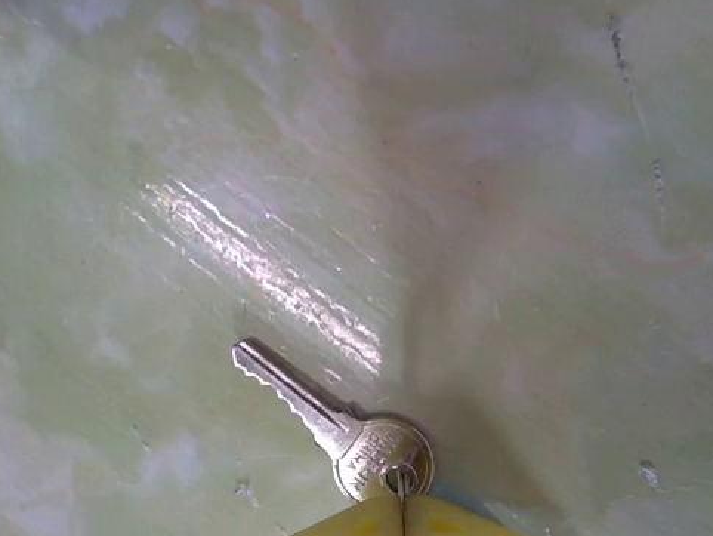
The silver key located at (338, 425) is at a depth of 10.3 centimetres.
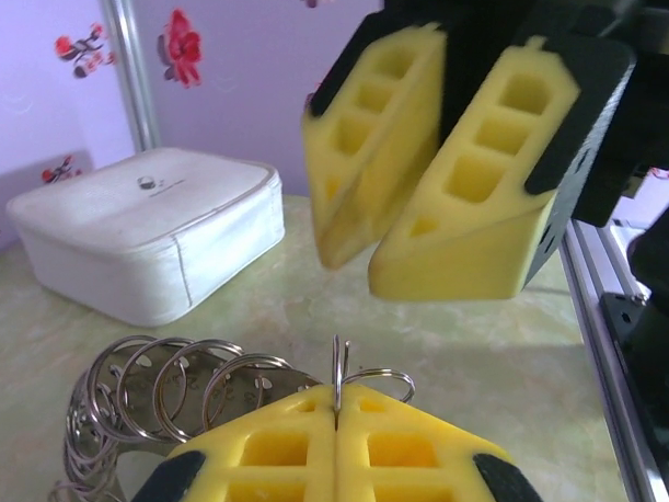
The white rounded-square box located at (146, 219) is at a depth of 43.3 centimetres.
